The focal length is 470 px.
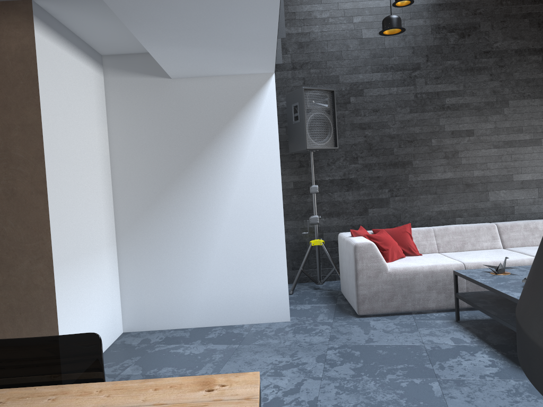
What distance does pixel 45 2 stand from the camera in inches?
117

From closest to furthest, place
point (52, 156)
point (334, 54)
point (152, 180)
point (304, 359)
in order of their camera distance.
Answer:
point (52, 156) < point (304, 359) < point (152, 180) < point (334, 54)

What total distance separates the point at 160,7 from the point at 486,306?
3.02 m

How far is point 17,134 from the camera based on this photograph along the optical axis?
294cm

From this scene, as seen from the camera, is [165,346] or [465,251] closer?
[165,346]

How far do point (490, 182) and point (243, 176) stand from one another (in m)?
3.42

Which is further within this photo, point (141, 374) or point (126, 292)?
point (126, 292)

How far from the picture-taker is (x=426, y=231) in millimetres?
4958

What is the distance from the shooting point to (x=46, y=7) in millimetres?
3057

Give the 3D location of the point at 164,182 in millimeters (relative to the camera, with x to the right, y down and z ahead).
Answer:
(-956, -183, 4209)

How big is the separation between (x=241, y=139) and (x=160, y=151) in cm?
73

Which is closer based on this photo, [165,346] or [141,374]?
[141,374]

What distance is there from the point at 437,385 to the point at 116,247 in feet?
9.38

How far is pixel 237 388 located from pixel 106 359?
108 inches

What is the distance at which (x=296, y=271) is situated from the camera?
588cm

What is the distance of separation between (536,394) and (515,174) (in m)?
3.91

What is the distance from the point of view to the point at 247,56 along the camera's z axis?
3634 millimetres

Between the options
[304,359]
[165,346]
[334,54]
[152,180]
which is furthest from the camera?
[334,54]

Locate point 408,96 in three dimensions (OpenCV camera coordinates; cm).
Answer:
(169, -131, 582)

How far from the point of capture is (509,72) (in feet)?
19.1

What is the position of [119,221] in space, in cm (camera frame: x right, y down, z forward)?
(-137, 17, 422)

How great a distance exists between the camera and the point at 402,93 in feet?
19.1

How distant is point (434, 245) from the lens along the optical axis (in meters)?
4.90
